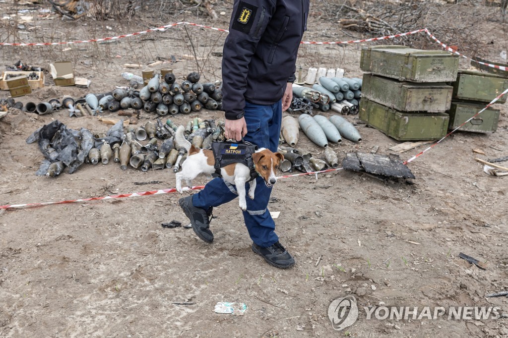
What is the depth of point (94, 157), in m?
5.676
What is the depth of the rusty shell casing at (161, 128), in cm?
653.9
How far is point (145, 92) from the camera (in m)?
7.340
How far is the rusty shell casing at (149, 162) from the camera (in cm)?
574.6
